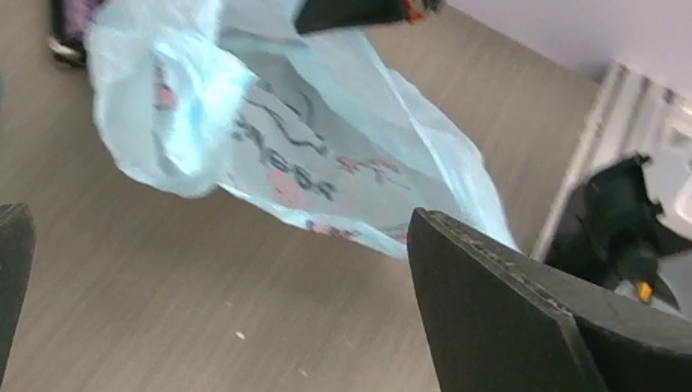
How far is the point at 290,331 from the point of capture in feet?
1.932

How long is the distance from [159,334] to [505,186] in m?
0.396

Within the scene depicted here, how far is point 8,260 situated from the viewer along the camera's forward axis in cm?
12.4

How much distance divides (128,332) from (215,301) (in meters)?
0.081

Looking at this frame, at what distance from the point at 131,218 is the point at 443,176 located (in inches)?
12.71

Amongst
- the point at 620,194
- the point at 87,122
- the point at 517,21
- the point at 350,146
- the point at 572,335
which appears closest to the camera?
the point at 572,335

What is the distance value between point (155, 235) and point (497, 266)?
526 mm

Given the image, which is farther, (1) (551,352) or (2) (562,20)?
(2) (562,20)

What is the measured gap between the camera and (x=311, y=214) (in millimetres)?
411

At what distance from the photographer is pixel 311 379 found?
57.4 cm

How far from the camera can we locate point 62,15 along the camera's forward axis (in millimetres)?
641

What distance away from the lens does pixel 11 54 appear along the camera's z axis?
0.643m

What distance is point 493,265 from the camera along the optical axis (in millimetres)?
111

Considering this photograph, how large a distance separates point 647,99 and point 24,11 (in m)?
0.754

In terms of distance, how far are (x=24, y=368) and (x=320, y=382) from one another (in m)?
0.248

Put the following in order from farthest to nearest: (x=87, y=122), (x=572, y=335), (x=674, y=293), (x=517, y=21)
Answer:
1. (x=517, y=21)
2. (x=674, y=293)
3. (x=87, y=122)
4. (x=572, y=335)

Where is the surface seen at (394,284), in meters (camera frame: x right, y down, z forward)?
(0.042, 0.082, 0.640)

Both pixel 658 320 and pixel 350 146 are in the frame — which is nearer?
pixel 658 320

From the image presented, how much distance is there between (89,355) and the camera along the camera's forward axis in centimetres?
52.7

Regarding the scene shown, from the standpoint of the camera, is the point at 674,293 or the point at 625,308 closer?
the point at 625,308

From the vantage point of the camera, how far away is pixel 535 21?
865mm

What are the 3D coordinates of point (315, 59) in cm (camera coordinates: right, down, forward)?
(-2.1, -9.2, 43.4)

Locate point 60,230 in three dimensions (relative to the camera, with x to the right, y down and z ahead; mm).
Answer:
(-263, 34, 569)
